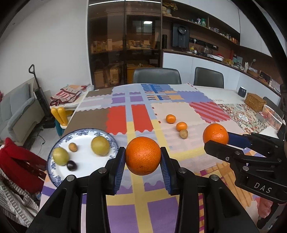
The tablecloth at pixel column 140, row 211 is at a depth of 16.1 cm.
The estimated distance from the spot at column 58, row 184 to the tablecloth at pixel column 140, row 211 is 19.3 cm.
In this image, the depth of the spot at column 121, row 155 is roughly 9.5 cm.
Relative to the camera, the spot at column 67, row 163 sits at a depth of 20.8 cm.
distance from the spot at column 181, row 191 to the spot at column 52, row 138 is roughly 182.2 cm
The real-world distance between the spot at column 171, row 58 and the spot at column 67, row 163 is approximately 127.9 cm.
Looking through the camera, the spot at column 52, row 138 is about 124.0 cm away.
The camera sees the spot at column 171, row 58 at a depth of 106.2 cm.
